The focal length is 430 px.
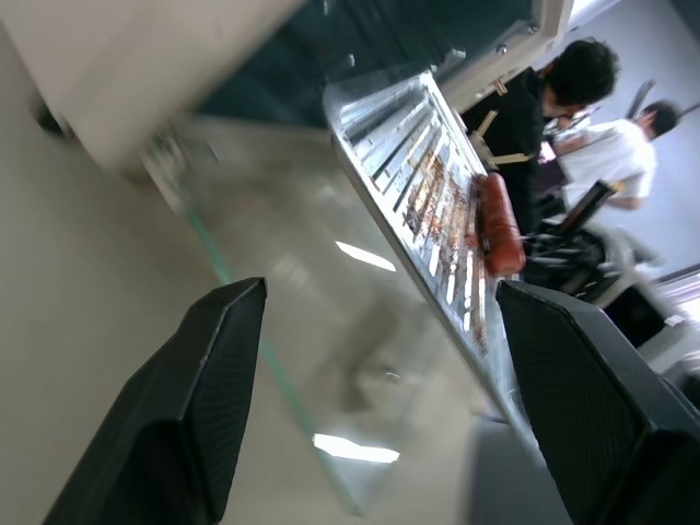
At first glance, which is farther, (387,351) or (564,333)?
(387,351)

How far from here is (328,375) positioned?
0.21 meters

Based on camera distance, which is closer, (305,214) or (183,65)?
(183,65)

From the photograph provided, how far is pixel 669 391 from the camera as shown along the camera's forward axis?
2.43 inches

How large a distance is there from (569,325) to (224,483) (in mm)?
64

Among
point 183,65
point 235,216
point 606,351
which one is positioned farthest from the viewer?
point 235,216

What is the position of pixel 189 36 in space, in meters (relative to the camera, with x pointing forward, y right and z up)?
(0.110, -0.041, 0.059)

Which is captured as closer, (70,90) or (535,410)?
(535,410)

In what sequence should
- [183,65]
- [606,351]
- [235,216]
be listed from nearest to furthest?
[606,351]
[183,65]
[235,216]

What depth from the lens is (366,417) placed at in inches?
8.53

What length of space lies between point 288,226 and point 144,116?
11.3cm

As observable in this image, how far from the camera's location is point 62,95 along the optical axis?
0.433ft

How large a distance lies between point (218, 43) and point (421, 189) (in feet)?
0.32

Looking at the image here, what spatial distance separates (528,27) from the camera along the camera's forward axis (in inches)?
12.38

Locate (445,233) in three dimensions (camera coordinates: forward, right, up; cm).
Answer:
(18.2, 4.0, 1.3)

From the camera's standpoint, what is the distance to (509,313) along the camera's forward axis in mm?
98

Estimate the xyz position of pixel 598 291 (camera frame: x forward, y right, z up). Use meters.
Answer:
(0.275, 0.160, -0.018)

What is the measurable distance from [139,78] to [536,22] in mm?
299

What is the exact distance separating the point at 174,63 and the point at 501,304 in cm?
10.5

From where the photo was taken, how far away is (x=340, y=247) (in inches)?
10.33

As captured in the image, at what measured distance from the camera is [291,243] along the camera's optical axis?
0.23 meters

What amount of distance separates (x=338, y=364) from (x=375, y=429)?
0.04 m

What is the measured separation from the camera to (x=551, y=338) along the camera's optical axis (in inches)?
3.07
